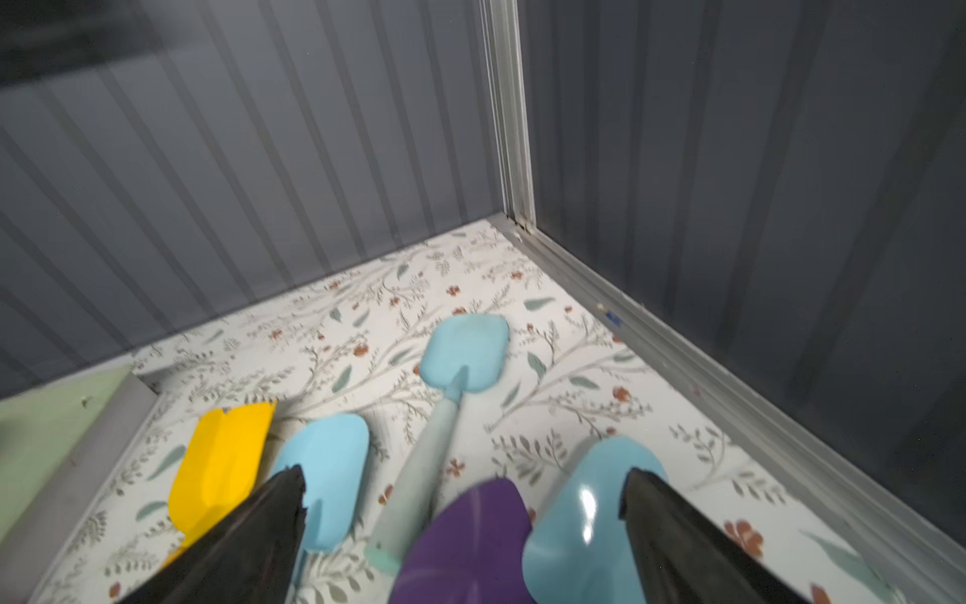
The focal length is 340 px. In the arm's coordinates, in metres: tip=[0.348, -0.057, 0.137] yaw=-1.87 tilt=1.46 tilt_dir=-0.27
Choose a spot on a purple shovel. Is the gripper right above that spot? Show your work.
Purple shovel: at (461, 564)
Going straight down, the gripper lands: below the image
Error right in the image ≈ -0.024 m
Error up in the image ≈ 0.023 m
Image right, in the arm's axes = (cos(yaw), sin(yaw)) = (cos(-1.87), sin(-1.87)) = (-0.295, -0.956)
Image up, in the arm's axes = (-sin(yaw), cos(yaw)) = (0.956, -0.295)
Move = error right × image right + error up × image up = -0.024 × (-0.295, -0.956) + 0.023 × (0.956, -0.295) = (0.029, 0.016) m
New position = tip + move = (0.348, -0.057) + (0.029, 0.016) = (0.377, -0.041) m
Length of the move = √(0.029² + 0.016²) = 0.033 m
Lined up (within 0.02 m)? 0.033 ≥ 0.02, so no
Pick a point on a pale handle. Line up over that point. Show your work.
Pale handle: at (400, 521)
Going straight down, the gripper lands: below the image
Error right in the image ≈ -0.061 m
Error up in the image ≈ 0.045 m
Image right, in the arm's axes = (cos(yaw), sin(yaw)) = (cos(-1.87), sin(-1.87)) = (-0.295, -0.956)
Image up, in the arm's axes = (-sin(yaw), cos(yaw)) = (0.956, -0.295)
Move = error right × image right + error up × image up = -0.061 × (-0.295, -0.956) + 0.045 × (0.956, -0.295) = (0.061, 0.045) m
New position = tip + move = (0.348, -0.057) + (0.061, 0.045) = (0.409, -0.012) m
Length of the move = √(0.061² + 0.045²) = 0.076 m
Lined up to begin with (within 0.02 m)? 0.076 ≥ 0.02, so no
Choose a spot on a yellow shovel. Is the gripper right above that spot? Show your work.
Yellow shovel: at (213, 485)
Going straight down, the gripper lands: below the image
Error right in the image ≈ -0.213 m
Error up in the image ≈ 0.083 m
Image right, in the arm's axes = (cos(yaw), sin(yaw)) = (cos(-1.87), sin(-1.87)) = (-0.295, -0.956)
Image up, in the arm's axes = (-sin(yaw), cos(yaw)) = (0.956, -0.295)
Move = error right × image right + error up × image up = -0.213 × (-0.295, -0.956) + 0.083 × (0.956, -0.295) = (0.142, 0.179) m
New position = tip + move = (0.348, -0.057) + (0.142, 0.179) = (0.490, 0.122) m
Length of the move = √(0.142² + 0.179²) = 0.228 m
Lined up (within 0.02 m)? 0.228 ≥ 0.02, so no
